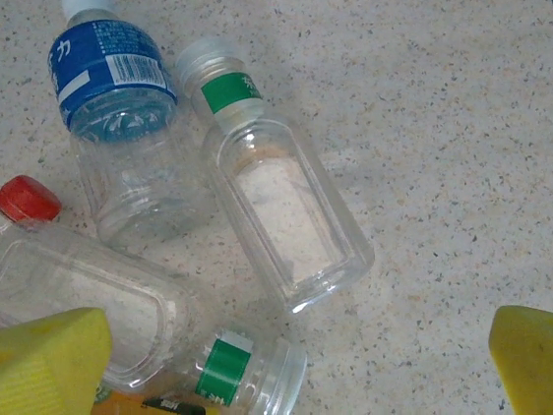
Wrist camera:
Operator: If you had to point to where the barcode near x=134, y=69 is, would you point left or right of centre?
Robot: left
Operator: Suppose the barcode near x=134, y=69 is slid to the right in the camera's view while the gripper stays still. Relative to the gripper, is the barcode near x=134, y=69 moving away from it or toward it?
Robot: toward it
